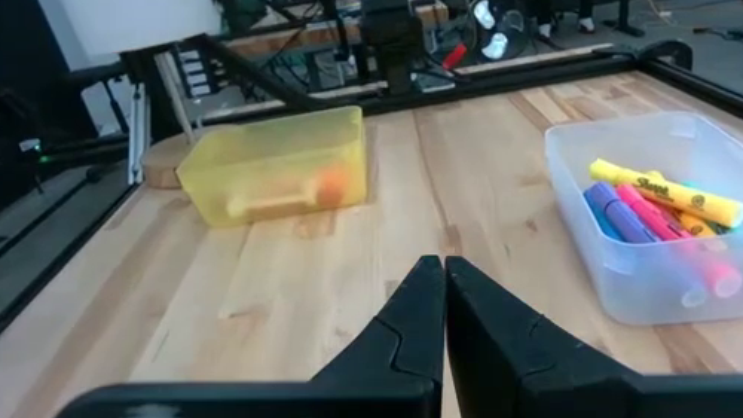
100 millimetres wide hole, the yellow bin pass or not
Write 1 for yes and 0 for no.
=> 0
